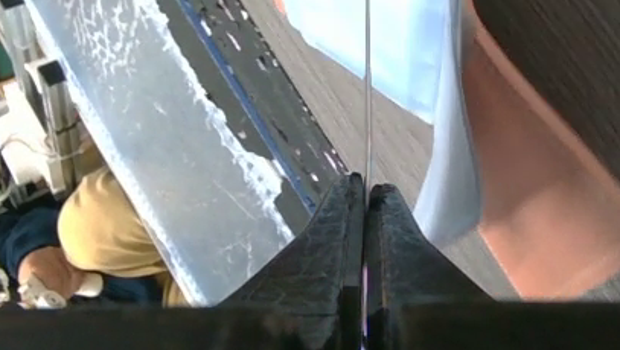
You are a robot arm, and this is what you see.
The point at (118, 17): less than 15 in from camera? (yes/no)

No

Compare the point at (306, 128) with the point at (154, 273): which one is closer to the camera?

The point at (306, 128)

What's the depth to the point at (607, 66) (inches)? A rough figure will do.

7 in

